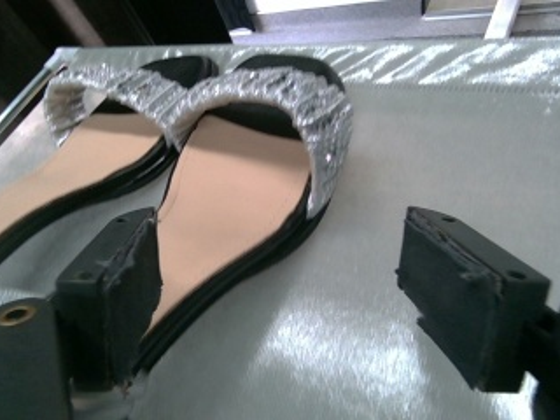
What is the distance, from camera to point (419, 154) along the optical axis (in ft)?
0.538

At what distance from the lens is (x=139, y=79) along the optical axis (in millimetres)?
206

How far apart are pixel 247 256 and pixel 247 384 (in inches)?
1.81

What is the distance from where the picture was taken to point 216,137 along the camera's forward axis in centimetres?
19.9

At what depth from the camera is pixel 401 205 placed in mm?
154

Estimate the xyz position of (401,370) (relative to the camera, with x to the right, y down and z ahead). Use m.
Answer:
(0.038, 0.051, 0.123)

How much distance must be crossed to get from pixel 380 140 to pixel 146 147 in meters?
0.123

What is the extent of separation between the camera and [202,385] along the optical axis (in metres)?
0.139

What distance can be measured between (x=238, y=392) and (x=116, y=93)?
0.532ft

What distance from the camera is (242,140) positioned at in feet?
0.631

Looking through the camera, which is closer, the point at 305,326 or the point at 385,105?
the point at 305,326

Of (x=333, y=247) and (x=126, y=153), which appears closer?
(x=333, y=247)

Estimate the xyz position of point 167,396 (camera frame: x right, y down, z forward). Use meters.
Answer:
(-0.043, 0.070, 0.140)

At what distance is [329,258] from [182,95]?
0.118 metres

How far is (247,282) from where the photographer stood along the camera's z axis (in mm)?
157

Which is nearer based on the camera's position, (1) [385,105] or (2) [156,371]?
(2) [156,371]

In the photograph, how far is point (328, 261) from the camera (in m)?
0.151

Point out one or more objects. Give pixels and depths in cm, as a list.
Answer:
- sandal (237, 205): 16.9 cm
